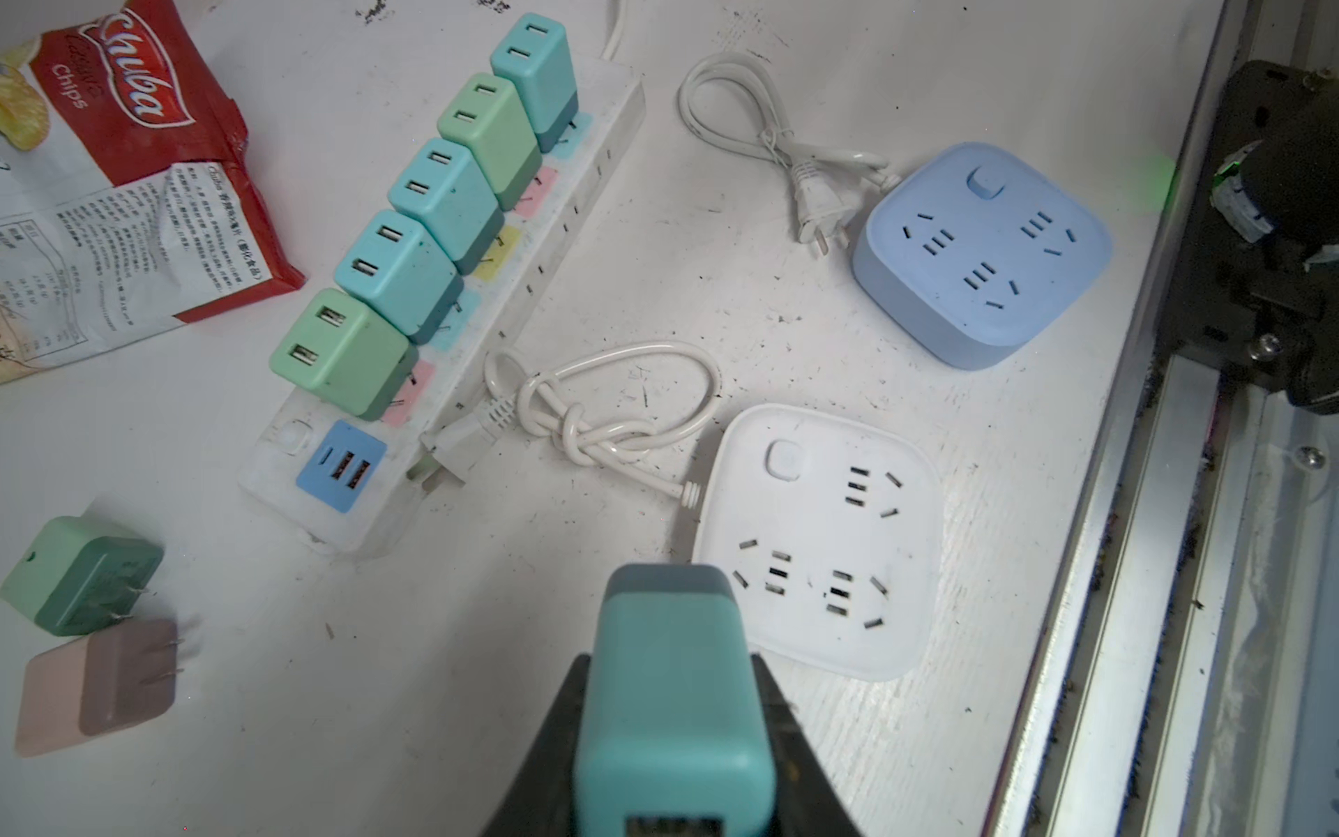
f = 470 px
Using a heat-style depth colormap where near is light and far is dark, would the blue socket block at (397, 271) or the teal plug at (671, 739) be the lighter patch? Pick the teal plug or the blue socket block at (397, 271).
A. the teal plug
B. the blue socket block
-> A
Suppose the teal plug is pushed on its right side, camera view. Does it slide toward the blue socket block at (397, 271)?
A. yes
B. no
-> A
Using column numbers that increase to the right, is the column of the teal plug the smaller number compared with the blue socket block at (397, 271)?
A. yes
B. no
-> B
Would the claim that the white square socket block at (820, 530) is smaller than the blue socket block at (397, 271) be incorrect for the real objects?
A. no
B. yes
-> B
Is `depth(the teal plug) - depth(the blue socket block at (397, 271))` positive or negative?
A. positive
B. negative
-> B
If a gripper carried one of them right in front of its camera, which would leave more of the scene visible, the blue socket block at (397, 271) or the white square socket block at (820, 530)?
A. the white square socket block
B. the blue socket block
-> B
